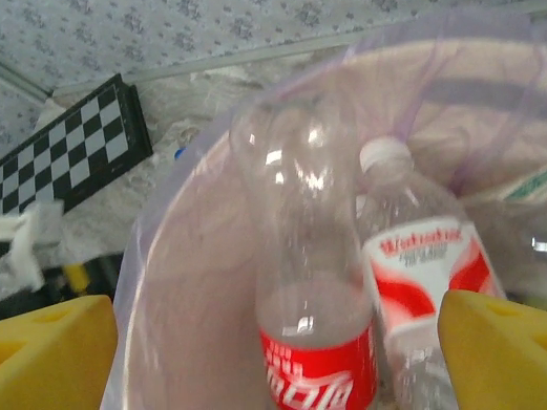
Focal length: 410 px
Lateral avoidance of the red-and-white label seen at (424,258): which direction should the gripper move?
[a] right [b] left
Answer: [b]
If the gripper's fingertips can go 100 millimeters, is the bin seen at (176,254) too far away to reach in a straight line?
[a] Yes [b] No
Answer: [a]
Looking at this shot, are the fingertips on the right side of the red label seen at (327,371)?
[a] No [b] Yes
Answer: [a]
